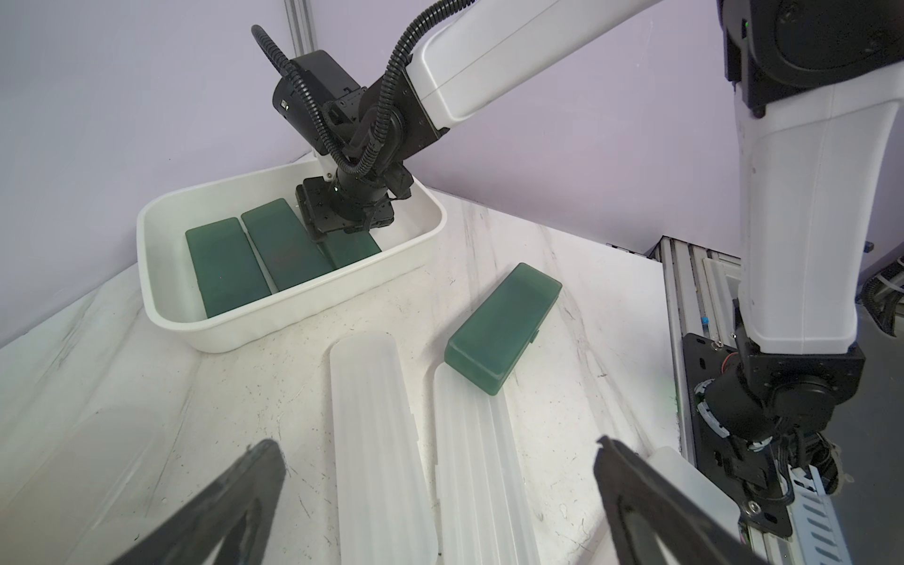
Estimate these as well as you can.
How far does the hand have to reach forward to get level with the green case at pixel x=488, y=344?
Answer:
21.6 cm.
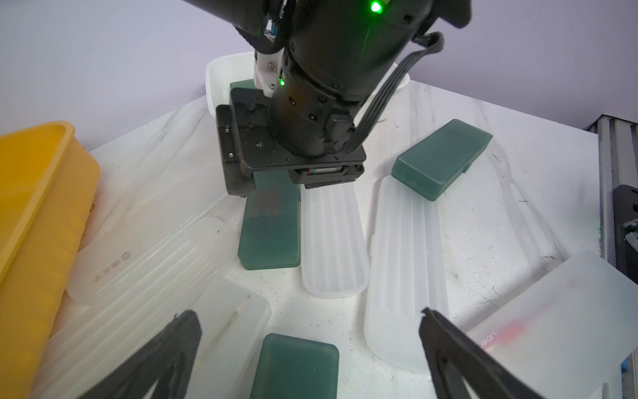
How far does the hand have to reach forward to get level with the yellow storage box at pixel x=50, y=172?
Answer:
15.7 cm.
